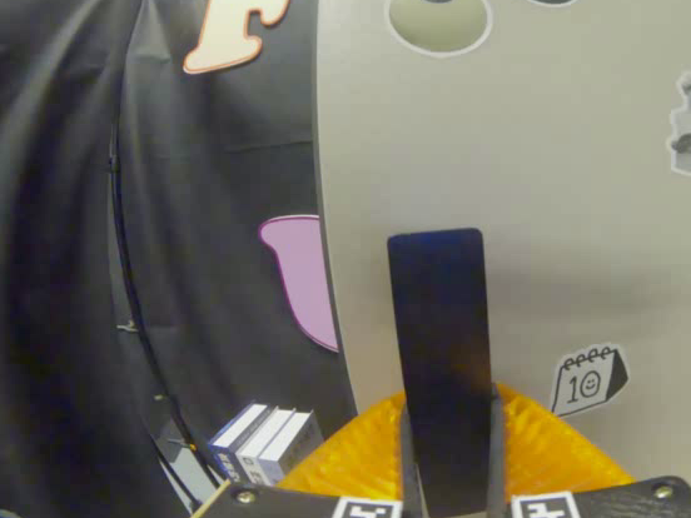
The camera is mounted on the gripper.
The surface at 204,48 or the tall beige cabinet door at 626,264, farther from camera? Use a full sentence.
Of the surface at 204,48 and the tall beige cabinet door at 626,264, the camera is farther from the surface at 204,48.

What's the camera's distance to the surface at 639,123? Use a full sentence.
From where the picture was taken, the surface at 639,123 is about 131 millimeters away.

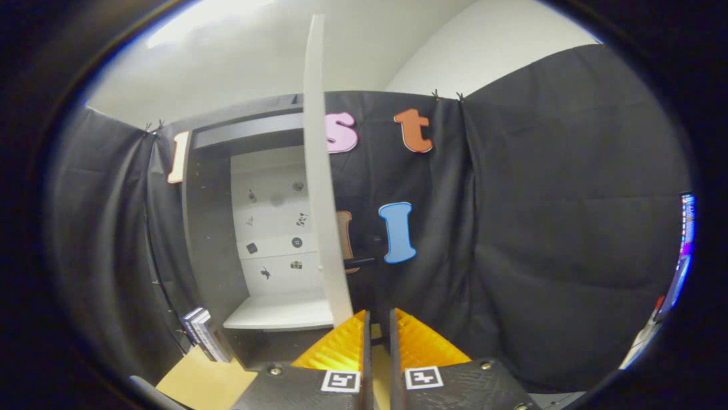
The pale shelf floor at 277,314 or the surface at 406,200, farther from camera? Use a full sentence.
Of the pale shelf floor at 277,314 and the surface at 406,200, the camera is farther from the surface at 406,200.

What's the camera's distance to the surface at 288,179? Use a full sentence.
From where the picture was taken, the surface at 288,179 is about 774 millimeters away.

